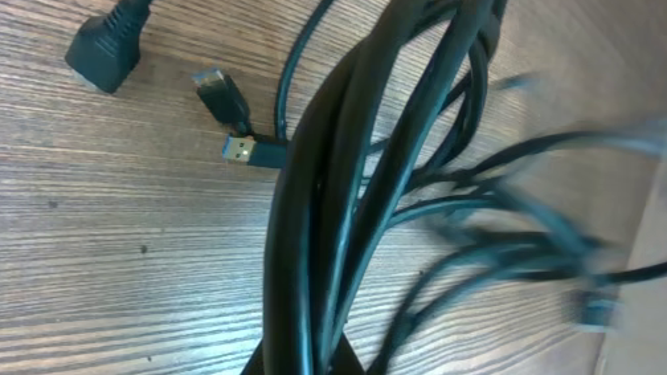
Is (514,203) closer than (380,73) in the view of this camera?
No

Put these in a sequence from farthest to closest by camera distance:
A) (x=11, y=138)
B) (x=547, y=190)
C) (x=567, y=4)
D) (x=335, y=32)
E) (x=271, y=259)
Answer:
(x=547, y=190) > (x=567, y=4) > (x=335, y=32) > (x=11, y=138) > (x=271, y=259)

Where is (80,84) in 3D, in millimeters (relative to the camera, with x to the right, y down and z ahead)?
(-100, -41, 163)

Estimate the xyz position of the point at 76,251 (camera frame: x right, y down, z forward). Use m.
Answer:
(-0.109, 0.027, 0.175)

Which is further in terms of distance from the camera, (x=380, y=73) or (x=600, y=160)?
(x=600, y=160)

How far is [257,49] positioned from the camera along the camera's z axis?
21.1 cm

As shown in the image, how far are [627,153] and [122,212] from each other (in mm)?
697

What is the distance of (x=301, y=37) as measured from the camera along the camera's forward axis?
0.227m

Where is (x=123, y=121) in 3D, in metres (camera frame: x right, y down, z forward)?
(-0.089, -0.028, 0.177)

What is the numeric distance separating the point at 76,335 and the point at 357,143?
0.584ft

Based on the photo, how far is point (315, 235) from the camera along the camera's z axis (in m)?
0.070

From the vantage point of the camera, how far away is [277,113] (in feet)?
0.742

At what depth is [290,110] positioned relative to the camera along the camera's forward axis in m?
0.233

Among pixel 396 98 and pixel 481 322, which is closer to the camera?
pixel 396 98

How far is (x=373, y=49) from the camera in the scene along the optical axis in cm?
7.7

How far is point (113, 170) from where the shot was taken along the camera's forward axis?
17.8 centimetres

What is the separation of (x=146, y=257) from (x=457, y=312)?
30.8cm

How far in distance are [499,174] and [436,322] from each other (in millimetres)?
147

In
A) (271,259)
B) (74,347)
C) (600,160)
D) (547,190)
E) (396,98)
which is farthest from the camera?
(600,160)

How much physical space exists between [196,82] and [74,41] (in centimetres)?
4.9

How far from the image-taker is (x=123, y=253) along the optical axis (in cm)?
18.9

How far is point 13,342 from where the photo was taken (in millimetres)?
166

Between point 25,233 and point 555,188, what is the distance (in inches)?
19.73
